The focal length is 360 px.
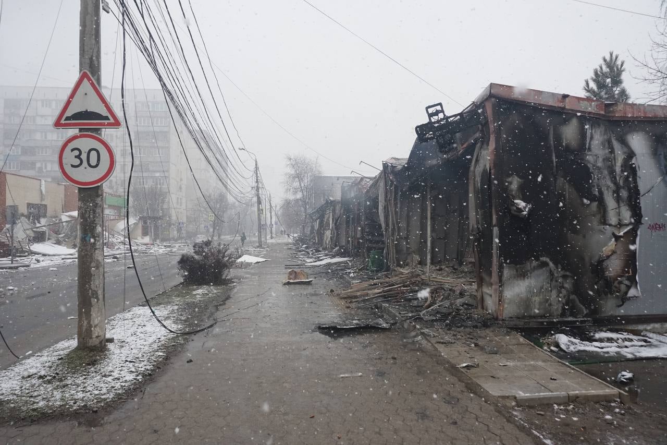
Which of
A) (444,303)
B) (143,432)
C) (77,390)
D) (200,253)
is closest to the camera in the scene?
(143,432)

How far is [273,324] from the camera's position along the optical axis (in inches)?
270

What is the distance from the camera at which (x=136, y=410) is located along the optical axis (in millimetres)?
3414

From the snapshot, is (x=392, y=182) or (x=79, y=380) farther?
(x=392, y=182)

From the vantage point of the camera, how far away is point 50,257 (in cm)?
2250

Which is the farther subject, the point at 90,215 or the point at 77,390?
the point at 90,215

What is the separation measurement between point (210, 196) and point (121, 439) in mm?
65457

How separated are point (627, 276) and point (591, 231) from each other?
1.02 m

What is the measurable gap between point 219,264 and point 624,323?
1024 cm

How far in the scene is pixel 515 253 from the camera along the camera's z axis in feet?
20.0

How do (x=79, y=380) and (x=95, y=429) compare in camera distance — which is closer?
(x=95, y=429)

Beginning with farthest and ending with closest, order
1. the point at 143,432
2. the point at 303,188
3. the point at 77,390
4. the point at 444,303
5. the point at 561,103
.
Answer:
the point at 303,188 > the point at 444,303 > the point at 561,103 > the point at 77,390 > the point at 143,432

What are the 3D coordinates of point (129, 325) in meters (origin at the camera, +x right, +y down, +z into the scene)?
(-3.55, 1.79, 6.33)

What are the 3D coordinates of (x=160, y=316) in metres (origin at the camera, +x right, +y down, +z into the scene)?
(-3.38, 1.84, 7.10)

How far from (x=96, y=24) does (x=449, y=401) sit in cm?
638

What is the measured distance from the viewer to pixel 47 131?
7862 centimetres

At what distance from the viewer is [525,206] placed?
5.95 metres

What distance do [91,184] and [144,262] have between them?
19454mm

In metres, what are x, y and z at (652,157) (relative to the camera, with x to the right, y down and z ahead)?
(5.58, -1.13, 6.36)

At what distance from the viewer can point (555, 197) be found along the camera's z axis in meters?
6.16

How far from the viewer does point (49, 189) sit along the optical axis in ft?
110

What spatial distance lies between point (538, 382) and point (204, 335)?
4894 mm

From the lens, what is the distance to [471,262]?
444 inches
